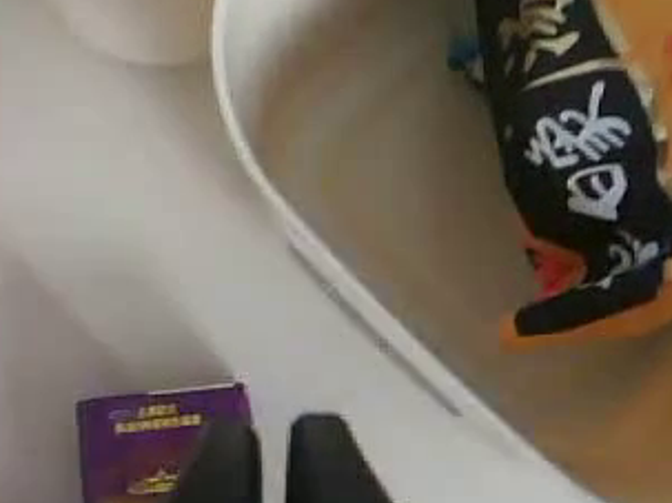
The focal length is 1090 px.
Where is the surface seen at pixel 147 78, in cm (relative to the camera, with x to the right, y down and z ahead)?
(-6.5, -6.0, 37.4)

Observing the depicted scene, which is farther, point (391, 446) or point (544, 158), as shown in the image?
point (391, 446)

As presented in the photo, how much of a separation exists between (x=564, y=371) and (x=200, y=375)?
0.386ft

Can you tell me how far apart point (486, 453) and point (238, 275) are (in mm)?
99

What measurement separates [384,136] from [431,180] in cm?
2.2

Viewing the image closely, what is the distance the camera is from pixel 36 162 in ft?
1.20

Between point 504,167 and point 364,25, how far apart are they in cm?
9.8

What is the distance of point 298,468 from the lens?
0.345 ft

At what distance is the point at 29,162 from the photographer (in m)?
0.37

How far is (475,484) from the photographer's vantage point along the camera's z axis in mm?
357

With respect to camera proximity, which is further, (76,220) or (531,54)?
(76,220)

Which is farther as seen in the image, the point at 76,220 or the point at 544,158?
the point at 76,220

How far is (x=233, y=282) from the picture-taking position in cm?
36.4

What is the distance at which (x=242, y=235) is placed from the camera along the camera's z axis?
0.37 m

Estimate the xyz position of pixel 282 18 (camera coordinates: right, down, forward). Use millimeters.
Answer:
(-14, -62, 289)

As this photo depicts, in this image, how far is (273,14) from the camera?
279 millimetres

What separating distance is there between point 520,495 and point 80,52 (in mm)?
209

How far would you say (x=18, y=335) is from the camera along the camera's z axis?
14.07 inches

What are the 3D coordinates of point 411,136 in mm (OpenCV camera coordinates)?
(26, -39, 371)

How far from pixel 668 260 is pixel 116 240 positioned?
188 millimetres

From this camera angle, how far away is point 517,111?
0.944 feet
